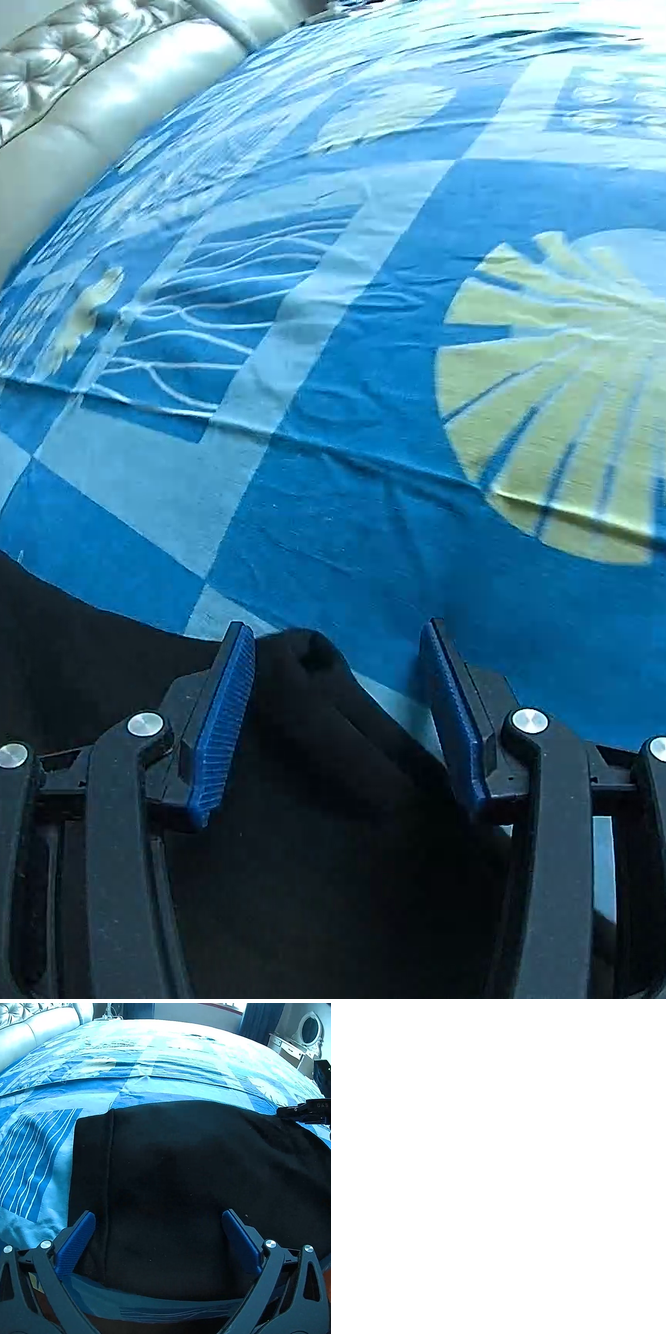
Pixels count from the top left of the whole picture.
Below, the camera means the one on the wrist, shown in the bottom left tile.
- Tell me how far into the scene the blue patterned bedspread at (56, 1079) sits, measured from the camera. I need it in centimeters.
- 24.0 centimeters
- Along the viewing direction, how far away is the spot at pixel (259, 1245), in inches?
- 2.6 inches
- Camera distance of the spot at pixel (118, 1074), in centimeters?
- 24.4 centimeters
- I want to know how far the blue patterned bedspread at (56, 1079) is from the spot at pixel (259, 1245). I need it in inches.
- 16.1 inches
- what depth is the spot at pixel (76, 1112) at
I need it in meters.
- 0.179 meters
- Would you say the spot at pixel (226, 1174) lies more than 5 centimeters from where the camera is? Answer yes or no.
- Yes
